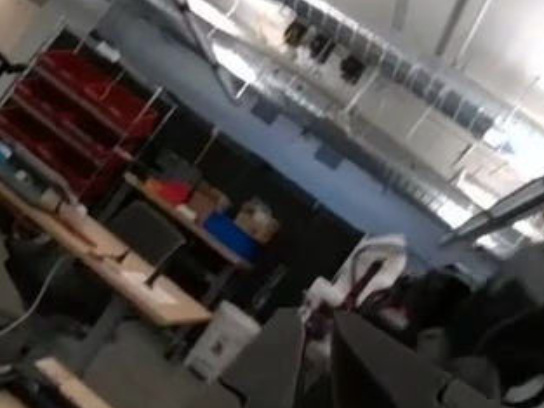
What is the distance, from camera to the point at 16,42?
533.2 cm

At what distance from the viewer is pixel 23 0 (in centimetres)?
543.4

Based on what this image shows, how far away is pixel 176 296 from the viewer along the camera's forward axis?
262.9cm

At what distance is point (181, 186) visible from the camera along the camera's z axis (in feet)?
16.187

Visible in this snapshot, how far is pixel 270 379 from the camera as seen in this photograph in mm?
74

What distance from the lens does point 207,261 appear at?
482.3cm

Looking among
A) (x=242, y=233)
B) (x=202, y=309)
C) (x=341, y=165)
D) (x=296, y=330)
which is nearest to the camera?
(x=296, y=330)

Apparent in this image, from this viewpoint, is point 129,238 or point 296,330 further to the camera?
point 129,238

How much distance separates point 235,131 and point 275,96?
517mm

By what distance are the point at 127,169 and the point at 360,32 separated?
7.785 ft

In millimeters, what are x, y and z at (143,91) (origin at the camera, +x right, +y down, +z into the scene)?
(-1199, -1043, 5306)

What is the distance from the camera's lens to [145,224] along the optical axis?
3060 millimetres

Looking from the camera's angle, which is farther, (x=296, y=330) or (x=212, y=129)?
(x=212, y=129)

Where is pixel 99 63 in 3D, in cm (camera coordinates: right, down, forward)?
(-161.8, -131.5, 536.4)

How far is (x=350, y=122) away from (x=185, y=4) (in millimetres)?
1748

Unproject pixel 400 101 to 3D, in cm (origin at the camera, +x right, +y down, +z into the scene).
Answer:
(101.6, -80.6, 452.9)

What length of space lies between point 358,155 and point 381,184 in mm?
347

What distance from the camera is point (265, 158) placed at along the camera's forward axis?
5.311 m

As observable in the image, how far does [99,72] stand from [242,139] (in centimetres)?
147.1

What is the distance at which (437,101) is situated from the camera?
4.027 meters

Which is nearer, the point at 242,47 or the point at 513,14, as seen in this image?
the point at 513,14

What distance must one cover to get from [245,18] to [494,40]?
7.462 ft

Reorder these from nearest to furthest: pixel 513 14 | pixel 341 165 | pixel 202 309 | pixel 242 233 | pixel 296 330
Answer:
pixel 296 330 < pixel 202 309 < pixel 513 14 < pixel 242 233 < pixel 341 165
